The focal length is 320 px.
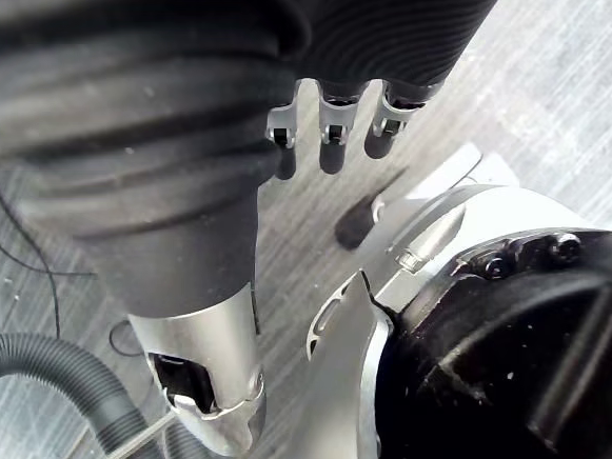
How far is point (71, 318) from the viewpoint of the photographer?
733 millimetres

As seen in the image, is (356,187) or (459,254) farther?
(356,187)

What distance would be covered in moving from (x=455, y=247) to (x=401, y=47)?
0.290 feet

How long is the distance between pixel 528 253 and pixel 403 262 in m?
0.050

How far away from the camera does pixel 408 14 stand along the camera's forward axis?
0.080 metres

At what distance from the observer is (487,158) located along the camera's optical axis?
0.547 metres

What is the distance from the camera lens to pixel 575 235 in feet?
0.432

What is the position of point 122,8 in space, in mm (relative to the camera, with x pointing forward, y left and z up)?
(43, 24, 29)

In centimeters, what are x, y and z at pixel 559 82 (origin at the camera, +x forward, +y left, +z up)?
(51.8, -40.4, 23.4)

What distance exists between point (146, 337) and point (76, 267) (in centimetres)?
81.1

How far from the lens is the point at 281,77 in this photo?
6.3 centimetres

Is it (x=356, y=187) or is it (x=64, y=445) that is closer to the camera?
(x=356, y=187)

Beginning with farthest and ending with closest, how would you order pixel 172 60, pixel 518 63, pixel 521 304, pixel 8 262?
pixel 8 262 → pixel 518 63 → pixel 521 304 → pixel 172 60

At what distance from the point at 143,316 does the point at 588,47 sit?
2.351 feet

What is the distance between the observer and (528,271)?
133mm

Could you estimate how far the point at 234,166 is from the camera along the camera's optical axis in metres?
0.059

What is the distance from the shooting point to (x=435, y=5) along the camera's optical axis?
0.260ft

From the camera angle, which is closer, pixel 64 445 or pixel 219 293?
pixel 219 293

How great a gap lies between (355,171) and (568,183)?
347 mm

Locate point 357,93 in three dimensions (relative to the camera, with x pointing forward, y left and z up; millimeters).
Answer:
(147, -23, 62)

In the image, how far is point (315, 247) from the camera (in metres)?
0.613

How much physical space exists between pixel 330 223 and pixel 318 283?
0.121m

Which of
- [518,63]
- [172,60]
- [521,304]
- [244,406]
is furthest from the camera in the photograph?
[518,63]
